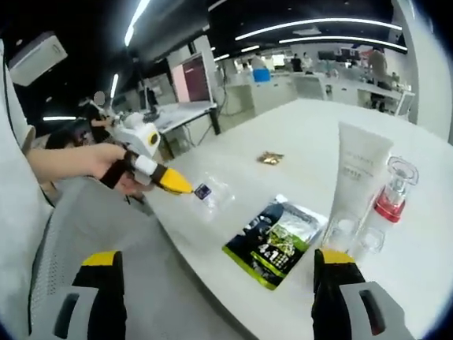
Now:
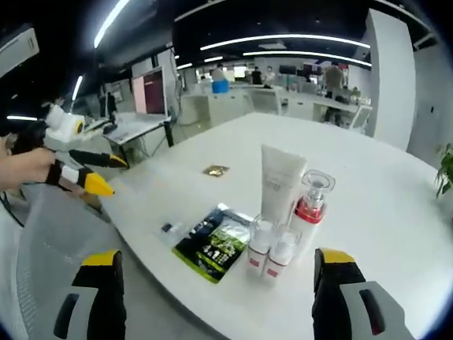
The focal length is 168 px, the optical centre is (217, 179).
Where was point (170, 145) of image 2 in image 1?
[217, 133]
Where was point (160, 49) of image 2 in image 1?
[196, 34]
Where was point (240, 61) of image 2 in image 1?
[277, 49]
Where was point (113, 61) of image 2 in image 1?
[148, 54]
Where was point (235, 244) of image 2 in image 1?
[296, 243]
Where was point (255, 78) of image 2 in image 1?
[295, 65]
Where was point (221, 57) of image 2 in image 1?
[258, 46]
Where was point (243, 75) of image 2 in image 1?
[282, 63]
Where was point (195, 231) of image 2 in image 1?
[251, 227]
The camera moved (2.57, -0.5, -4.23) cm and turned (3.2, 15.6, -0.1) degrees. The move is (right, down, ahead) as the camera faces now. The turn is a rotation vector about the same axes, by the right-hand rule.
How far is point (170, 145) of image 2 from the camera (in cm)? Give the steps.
Same point in image 1: (217, 133)
Lens distortion: small
Without the rotation = (217, 133) rotated by (-3.2, -15.6, 0.1) degrees = (170, 141)
Disparity in y = 141 − 145 = -4 px, too small to triangulate
Estimated depth ≈ 93.2 cm
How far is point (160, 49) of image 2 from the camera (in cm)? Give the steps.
Same point in image 1: (196, 34)
Lens distortion: too large to triangulate
Estimated depth ≈ 45.0 cm
